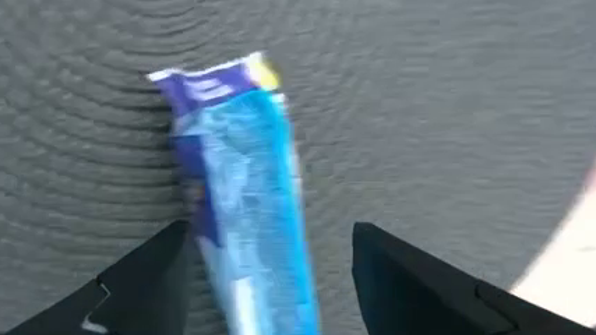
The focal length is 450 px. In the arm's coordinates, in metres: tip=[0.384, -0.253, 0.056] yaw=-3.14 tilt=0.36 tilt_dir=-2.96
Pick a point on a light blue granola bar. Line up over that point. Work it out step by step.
Light blue granola bar: pixel (249, 228)
Where the gripper would land: (254, 222)
Offset right in the picture ~ -0.002 m
Offset up in the picture ~ -0.002 m
Picture right, in the arm's axes = (cos(yaw), sin(yaw)) = (cos(-3.14), sin(-3.14)) = (-1.000, -0.002)
Picture up, in the arm's axes = (-sin(yaw), cos(yaw)) = (0.002, -1.000)
Move = offset right * picture right + offset up * picture up = -0.002 * (-1.000, -0.002) + (-0.002) * (0.002, -1.000) = (0.002, 0.002) m
New position = tip + move = (0.384, -0.253) + (0.002, 0.002) = (0.386, -0.251) m
Length of the move = sqrt(0.002**2 + 0.002**2) = 0.003 m
Lined up to begin with (within 0.02 m)? 0.003 < 0.02, so yes
